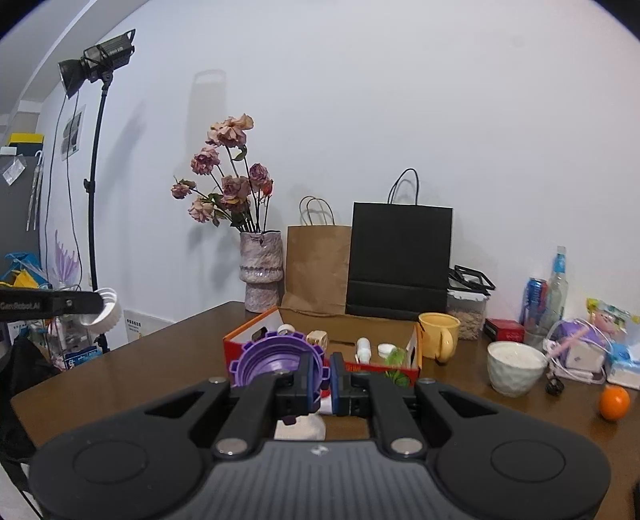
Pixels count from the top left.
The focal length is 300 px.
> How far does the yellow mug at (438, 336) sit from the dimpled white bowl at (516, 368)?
It comes to 200 millimeters.
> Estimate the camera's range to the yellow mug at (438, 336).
Roughly 585 millimeters from the viewpoint.
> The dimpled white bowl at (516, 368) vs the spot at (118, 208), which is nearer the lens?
Should be the dimpled white bowl at (516, 368).
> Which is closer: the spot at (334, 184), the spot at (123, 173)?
Looks like the spot at (334, 184).
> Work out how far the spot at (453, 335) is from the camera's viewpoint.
About 585 millimeters.
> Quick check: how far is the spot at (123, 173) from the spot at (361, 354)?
~1423 millimeters
